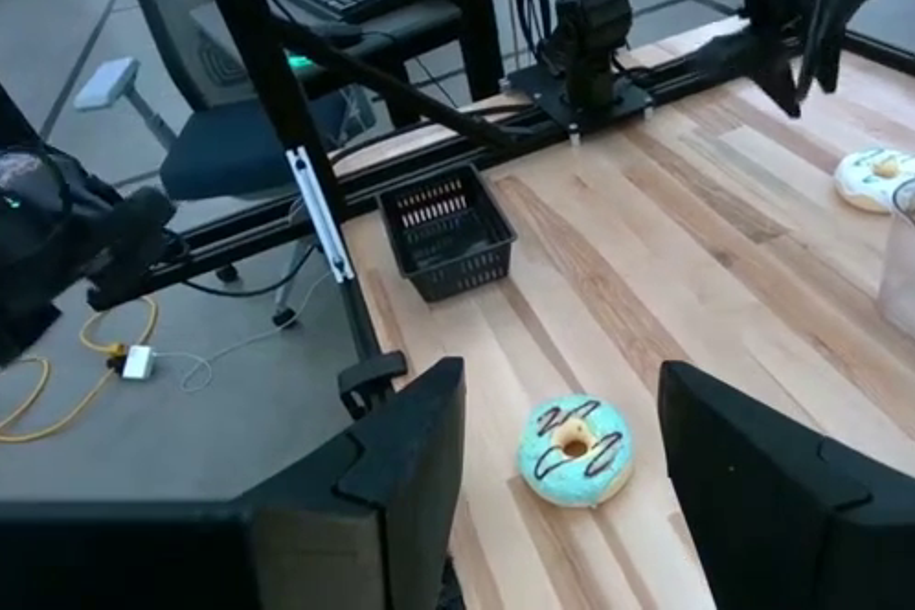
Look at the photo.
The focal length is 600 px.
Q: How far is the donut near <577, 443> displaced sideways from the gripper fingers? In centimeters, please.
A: 4 cm right
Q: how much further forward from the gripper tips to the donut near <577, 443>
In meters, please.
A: 0.26 m
